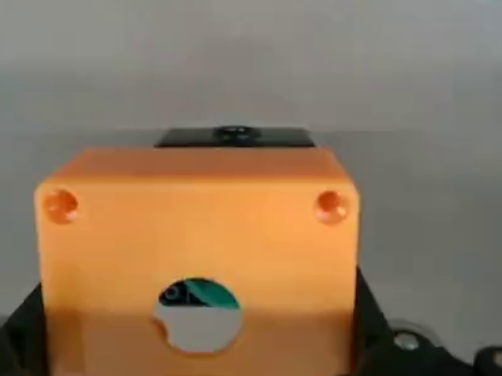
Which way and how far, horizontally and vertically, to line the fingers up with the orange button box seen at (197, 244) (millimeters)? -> 0 millimetres to the left / 26 millimetres up
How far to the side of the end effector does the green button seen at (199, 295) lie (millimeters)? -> 3 millimetres to the left
